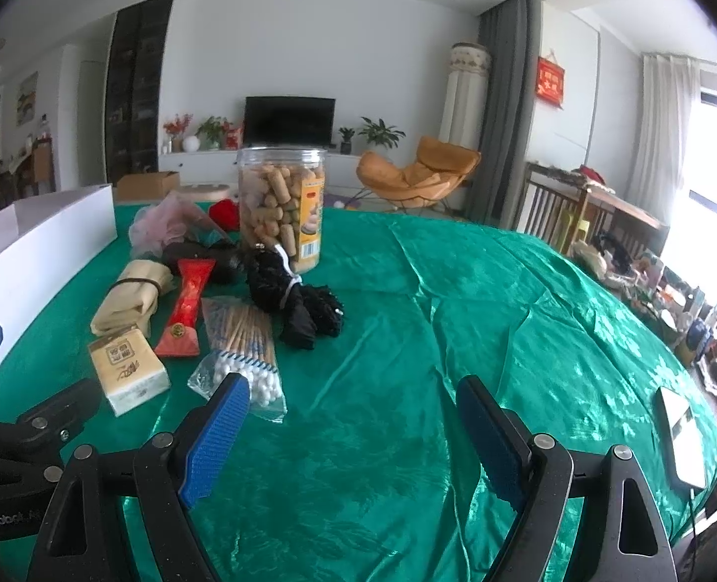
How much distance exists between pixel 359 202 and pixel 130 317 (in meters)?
2.354

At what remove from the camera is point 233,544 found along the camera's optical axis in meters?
0.109

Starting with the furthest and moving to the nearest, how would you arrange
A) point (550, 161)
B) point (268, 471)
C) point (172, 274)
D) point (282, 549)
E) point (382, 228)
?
point (550, 161) > point (382, 228) > point (172, 274) > point (268, 471) > point (282, 549)

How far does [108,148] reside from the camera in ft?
7.235

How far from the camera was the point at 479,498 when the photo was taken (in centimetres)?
14.8

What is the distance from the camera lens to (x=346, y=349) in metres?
0.260

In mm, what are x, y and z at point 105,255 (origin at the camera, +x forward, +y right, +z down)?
(351, -387, -55)

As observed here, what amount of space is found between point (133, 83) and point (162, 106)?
1.660ft

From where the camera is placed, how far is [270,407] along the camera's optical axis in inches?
7.33

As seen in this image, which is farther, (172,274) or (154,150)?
(154,150)

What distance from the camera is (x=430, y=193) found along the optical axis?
179.8cm

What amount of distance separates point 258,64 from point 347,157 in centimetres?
127.2

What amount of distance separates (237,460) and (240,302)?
0.511 ft

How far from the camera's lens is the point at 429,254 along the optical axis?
1.541ft

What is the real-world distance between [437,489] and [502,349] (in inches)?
6.85

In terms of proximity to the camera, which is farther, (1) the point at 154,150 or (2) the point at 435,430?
(1) the point at 154,150

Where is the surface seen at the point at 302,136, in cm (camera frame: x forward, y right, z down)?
(252.1, -50.0, -140.8)

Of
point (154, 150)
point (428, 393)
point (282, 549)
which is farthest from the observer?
point (154, 150)

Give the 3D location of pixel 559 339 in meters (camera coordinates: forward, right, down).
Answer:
(0.309, 0.241, 0.057)

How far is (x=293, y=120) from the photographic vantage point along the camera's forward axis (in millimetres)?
2435

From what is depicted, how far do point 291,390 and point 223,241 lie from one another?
0.653 feet

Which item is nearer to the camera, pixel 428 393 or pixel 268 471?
pixel 268 471

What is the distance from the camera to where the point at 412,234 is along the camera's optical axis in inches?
21.29
